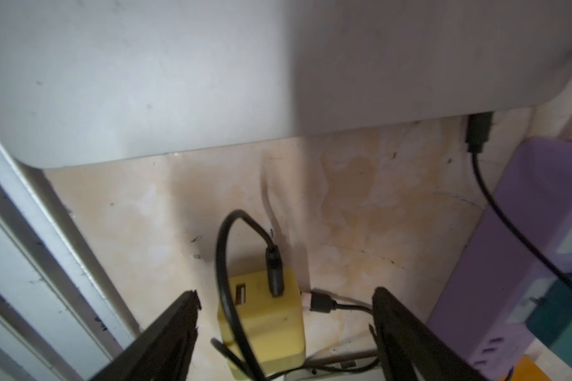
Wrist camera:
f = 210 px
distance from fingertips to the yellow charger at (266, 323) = 0.011 m
